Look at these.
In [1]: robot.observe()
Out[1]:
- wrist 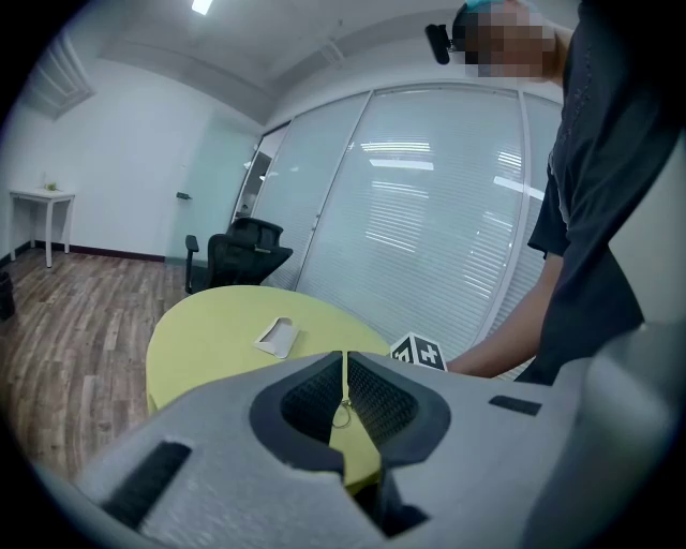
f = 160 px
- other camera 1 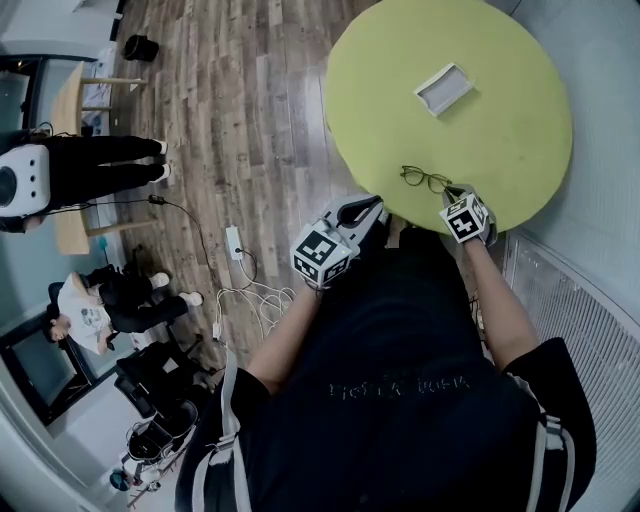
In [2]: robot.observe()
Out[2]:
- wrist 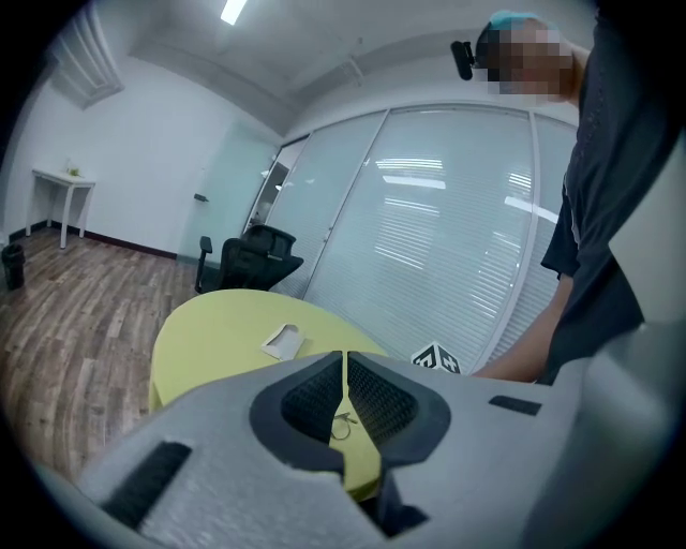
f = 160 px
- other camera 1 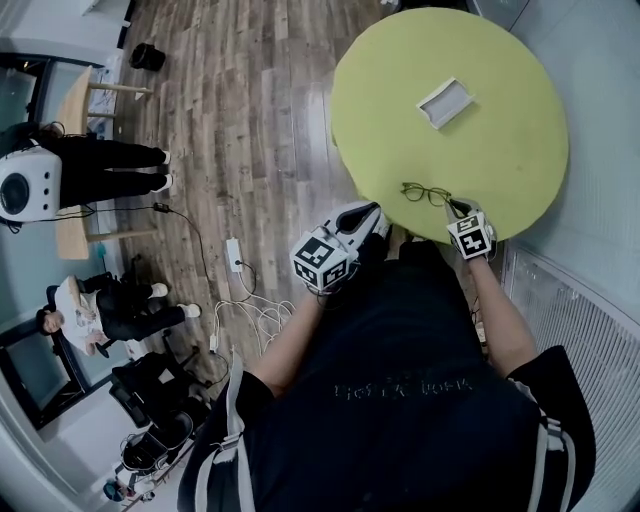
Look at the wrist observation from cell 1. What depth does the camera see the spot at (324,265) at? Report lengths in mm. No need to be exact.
Approximately 1026 millimetres
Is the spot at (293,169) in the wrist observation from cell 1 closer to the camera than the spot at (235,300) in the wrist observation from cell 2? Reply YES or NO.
NO
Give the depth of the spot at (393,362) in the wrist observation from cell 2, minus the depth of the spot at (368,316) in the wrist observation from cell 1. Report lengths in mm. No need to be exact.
-742 millimetres
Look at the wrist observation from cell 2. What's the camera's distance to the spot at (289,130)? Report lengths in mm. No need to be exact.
Approximately 2270 millimetres
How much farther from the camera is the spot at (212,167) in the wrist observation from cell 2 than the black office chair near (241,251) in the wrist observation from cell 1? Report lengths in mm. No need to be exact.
932 millimetres
